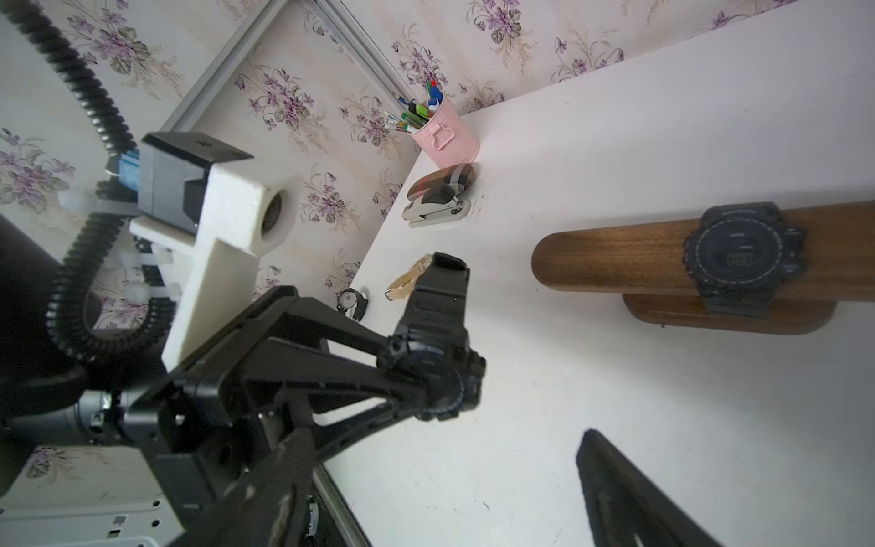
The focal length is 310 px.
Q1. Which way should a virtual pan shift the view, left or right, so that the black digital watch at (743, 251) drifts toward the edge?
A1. left

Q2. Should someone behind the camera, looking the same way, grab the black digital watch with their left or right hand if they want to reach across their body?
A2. left

